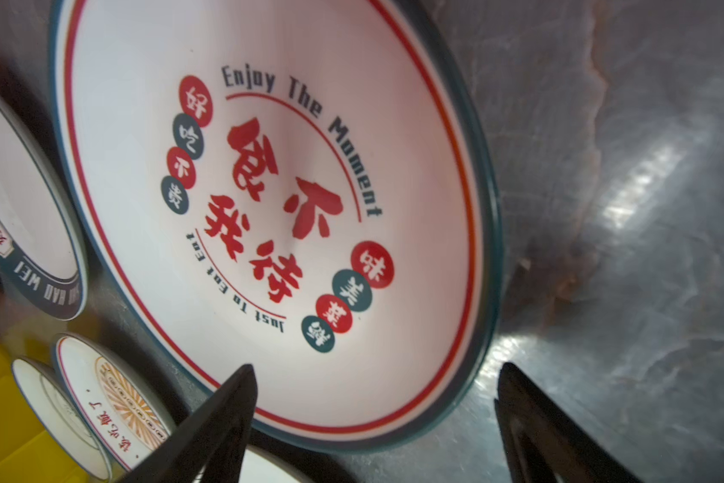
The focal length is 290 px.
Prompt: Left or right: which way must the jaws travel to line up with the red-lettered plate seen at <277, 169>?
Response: left

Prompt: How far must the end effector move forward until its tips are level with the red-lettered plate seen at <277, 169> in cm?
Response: 4.8 cm

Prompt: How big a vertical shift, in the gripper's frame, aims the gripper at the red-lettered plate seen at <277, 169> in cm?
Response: 5.3 cm up

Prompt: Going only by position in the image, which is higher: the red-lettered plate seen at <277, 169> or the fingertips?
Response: the red-lettered plate seen at <277, 169>

